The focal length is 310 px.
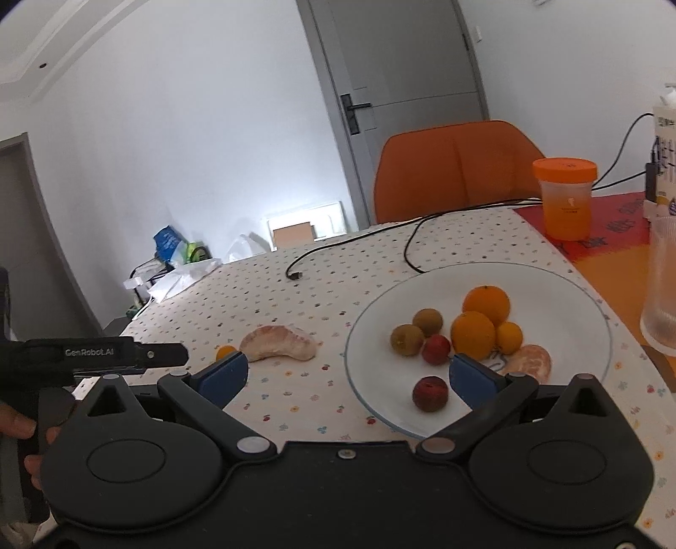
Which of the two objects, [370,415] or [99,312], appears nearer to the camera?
[370,415]

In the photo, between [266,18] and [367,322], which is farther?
[266,18]

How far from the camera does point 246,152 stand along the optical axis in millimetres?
1670

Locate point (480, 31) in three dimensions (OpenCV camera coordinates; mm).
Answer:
(674, -1249, 1120)

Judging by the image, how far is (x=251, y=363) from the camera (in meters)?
0.311

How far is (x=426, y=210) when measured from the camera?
2.389 feet

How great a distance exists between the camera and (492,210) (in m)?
0.528

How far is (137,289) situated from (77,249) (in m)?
0.884

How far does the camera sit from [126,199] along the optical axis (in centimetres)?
181.1

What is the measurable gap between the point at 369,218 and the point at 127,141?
5.732ft

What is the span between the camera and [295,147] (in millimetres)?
1650

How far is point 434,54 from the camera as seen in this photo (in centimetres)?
135.0

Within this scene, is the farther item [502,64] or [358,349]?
[502,64]

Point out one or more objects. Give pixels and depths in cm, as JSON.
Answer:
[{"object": "white plate", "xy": [561, 292], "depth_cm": 22.8}]

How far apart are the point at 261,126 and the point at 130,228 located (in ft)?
4.157

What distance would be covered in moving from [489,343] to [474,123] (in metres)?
0.710

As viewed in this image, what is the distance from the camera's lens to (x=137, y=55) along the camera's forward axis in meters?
1.341

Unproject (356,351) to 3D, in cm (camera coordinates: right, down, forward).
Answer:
(0.7, 5.5, 23.7)
